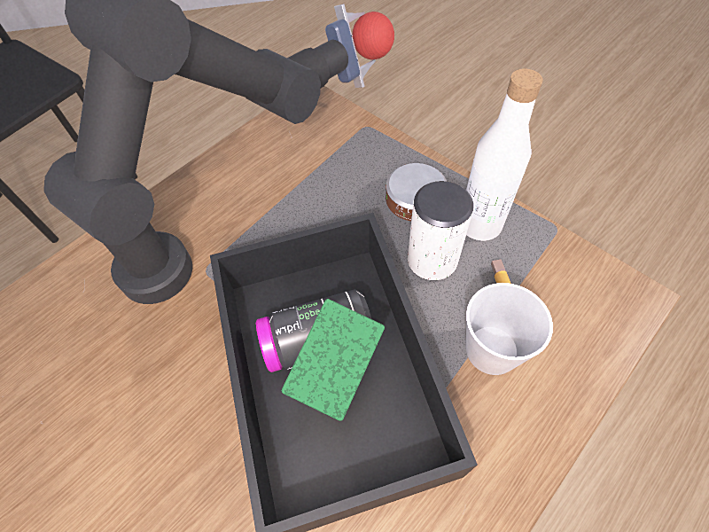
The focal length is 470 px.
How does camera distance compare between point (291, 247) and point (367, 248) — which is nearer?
point (291, 247)

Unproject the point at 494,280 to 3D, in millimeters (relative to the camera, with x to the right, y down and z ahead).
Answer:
(179, 19, 604)

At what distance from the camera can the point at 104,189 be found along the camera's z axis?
454 mm

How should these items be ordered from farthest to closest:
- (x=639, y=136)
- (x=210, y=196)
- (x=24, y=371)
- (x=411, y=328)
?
(x=639, y=136), (x=210, y=196), (x=24, y=371), (x=411, y=328)

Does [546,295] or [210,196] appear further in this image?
[210,196]

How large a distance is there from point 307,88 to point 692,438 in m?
1.427

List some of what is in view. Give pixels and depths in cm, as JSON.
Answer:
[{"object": "sponge", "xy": [333, 359], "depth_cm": 46.7}, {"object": "can", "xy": [439, 229], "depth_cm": 51.0}, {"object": "bottle", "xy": [502, 158], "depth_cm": 51.4}, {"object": "cup", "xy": [505, 327], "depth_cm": 55.7}]

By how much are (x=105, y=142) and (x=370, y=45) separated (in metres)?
0.441

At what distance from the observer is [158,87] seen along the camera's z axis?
222.3cm

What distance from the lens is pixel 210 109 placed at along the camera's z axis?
2127mm

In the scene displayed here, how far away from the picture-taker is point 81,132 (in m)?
0.447

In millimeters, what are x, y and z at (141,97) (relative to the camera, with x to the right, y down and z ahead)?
(-200, -159, 443)

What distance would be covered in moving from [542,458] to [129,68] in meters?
0.545

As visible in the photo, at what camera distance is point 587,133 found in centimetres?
196.9

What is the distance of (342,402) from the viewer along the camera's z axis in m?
0.460

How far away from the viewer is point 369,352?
470mm

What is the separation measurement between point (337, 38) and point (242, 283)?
1.241 feet

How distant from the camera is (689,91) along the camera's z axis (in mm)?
2083
